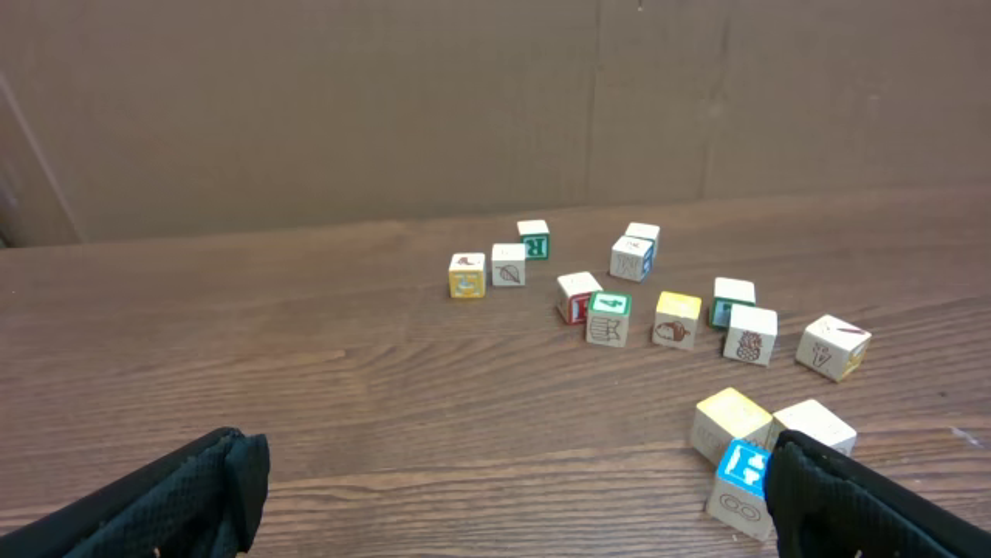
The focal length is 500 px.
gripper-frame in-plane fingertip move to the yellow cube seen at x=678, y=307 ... 135 millimetres right; 112 millimetres down
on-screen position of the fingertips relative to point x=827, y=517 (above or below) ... above
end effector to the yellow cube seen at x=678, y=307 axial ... 259 millimetres
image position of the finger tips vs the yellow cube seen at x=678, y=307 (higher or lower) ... lower
